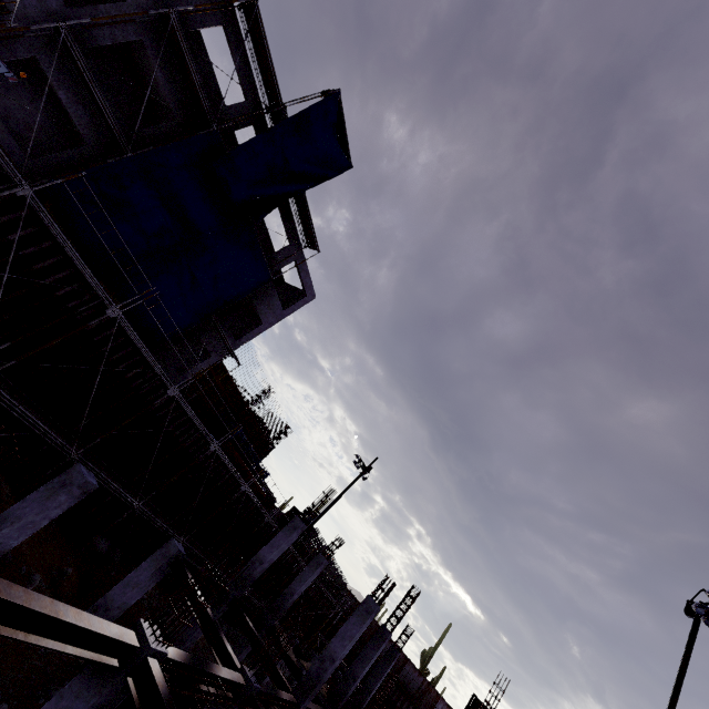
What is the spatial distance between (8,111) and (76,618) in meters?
21.1

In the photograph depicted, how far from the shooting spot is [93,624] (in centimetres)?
542

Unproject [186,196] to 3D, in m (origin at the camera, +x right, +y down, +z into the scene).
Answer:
(-7.82, -7.35, 16.52)

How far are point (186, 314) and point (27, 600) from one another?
51.7ft

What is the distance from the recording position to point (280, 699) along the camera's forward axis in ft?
38.6

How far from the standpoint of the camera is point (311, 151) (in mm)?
19828

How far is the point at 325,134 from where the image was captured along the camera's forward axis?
1995cm

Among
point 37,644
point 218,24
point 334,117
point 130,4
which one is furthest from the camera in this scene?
point 334,117

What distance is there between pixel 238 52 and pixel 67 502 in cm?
2035

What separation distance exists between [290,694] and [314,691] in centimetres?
84

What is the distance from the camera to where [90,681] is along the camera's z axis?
5.87 metres

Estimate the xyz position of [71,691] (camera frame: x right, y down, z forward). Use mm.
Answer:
(-4638, 5527, 5809)

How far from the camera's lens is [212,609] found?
15305 mm

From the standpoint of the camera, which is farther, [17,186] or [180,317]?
[180,317]

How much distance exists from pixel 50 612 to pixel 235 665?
742cm

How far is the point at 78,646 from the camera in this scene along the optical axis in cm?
539

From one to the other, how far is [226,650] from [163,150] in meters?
18.6

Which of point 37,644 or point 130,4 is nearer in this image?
point 37,644

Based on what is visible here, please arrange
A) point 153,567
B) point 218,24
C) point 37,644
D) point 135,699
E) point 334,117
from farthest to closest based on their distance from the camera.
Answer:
point 334,117 → point 218,24 → point 153,567 → point 135,699 → point 37,644

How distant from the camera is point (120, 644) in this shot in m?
5.96

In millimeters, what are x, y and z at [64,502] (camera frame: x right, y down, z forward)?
(-7399, 3778, 9055)

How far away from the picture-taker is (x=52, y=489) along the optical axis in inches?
353

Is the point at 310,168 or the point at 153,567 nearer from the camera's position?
the point at 153,567
